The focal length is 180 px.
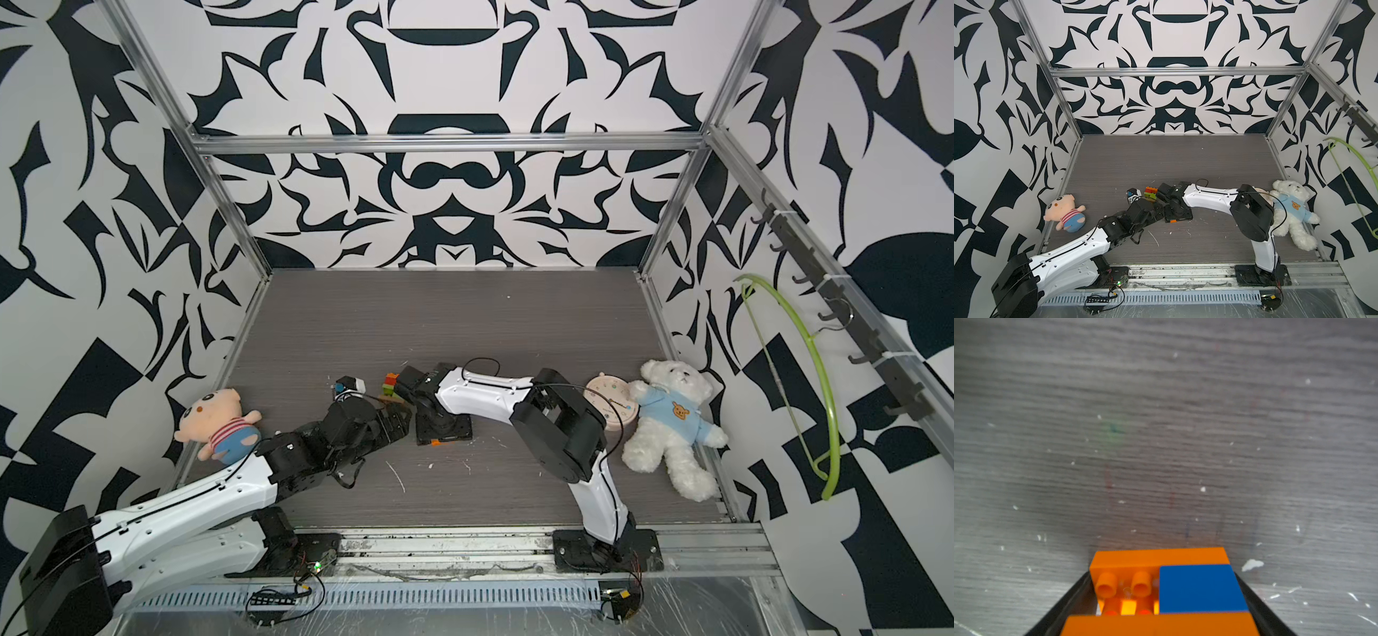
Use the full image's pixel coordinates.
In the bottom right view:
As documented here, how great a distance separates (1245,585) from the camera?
0.08 meters

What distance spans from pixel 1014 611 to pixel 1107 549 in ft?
0.25

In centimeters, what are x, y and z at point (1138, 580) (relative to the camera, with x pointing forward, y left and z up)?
(7.7, 1.2, -4.2)

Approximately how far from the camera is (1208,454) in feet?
0.23

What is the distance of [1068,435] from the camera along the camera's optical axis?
0.222 ft

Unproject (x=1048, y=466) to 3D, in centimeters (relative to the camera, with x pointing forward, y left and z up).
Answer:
(7.2, 4.8, 0.4)

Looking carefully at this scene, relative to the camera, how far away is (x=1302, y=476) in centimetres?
7.2

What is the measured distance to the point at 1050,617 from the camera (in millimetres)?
64

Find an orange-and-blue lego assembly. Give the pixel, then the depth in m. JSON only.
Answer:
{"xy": [1157, 557], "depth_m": 0.083}

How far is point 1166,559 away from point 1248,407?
0.07m

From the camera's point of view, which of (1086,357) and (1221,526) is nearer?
(1086,357)

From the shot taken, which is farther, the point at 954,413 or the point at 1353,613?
the point at 1353,613

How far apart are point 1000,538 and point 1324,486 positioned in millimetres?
148

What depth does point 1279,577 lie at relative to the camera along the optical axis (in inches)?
3.63

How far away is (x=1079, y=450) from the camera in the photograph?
7.0cm

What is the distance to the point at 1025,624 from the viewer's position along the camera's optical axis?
0.11 meters

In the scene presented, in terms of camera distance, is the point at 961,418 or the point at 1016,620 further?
the point at 1016,620

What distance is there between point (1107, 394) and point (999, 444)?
47mm
